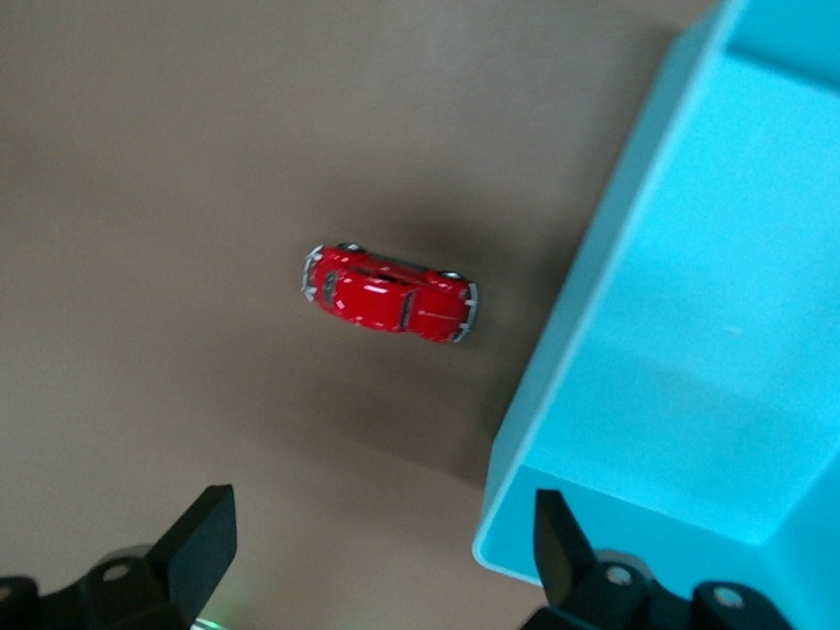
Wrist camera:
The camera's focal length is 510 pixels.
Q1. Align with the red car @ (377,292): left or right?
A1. Left, no doubt.

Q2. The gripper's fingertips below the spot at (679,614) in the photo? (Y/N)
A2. N.

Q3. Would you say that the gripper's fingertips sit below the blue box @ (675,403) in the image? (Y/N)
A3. Y.

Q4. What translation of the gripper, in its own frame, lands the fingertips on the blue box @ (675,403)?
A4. Measured from the fingertips in gripper coordinates, the blue box @ (675,403) lies 18.9 cm right, 2.3 cm down and 18.7 cm forward.

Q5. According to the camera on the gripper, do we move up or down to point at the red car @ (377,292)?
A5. Go up to aim at the red car @ (377,292).

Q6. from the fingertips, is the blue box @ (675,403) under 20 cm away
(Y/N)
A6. N.

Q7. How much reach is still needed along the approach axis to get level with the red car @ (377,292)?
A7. Approx. 16.4 cm.

